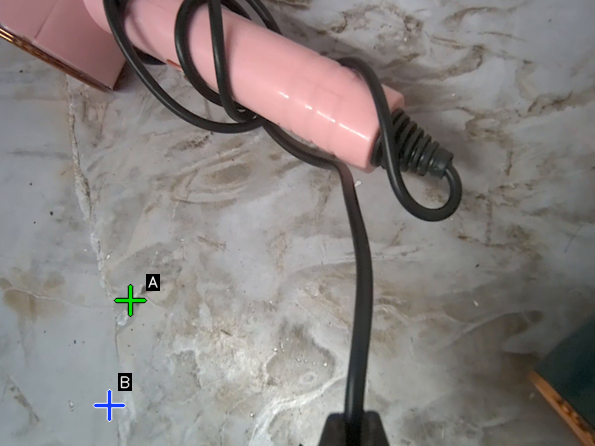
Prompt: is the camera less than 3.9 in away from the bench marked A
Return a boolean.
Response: False

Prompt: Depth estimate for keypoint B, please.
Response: The depth is 8.4 in.

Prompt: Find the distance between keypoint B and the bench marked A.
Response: Estimated: 2.1 in.

